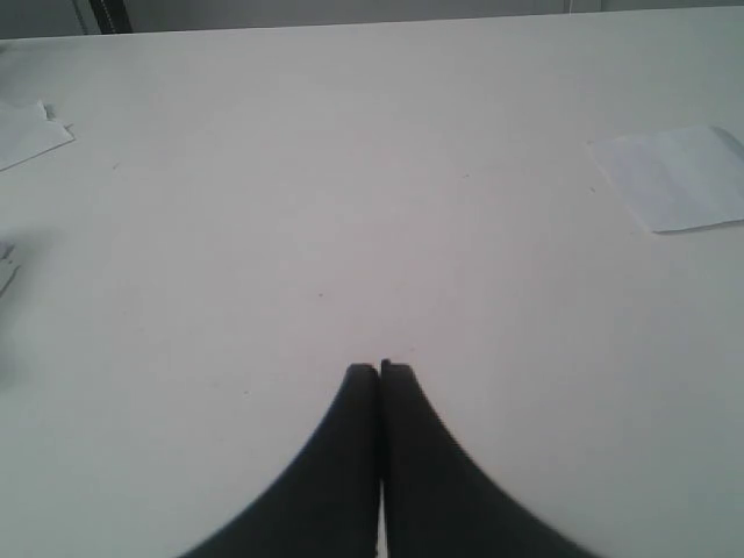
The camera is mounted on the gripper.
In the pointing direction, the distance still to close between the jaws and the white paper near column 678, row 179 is 11.6 inches.
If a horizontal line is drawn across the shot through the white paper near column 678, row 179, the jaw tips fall below it.
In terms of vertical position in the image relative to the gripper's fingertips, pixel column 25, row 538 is further down.
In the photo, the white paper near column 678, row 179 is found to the right of the gripper.
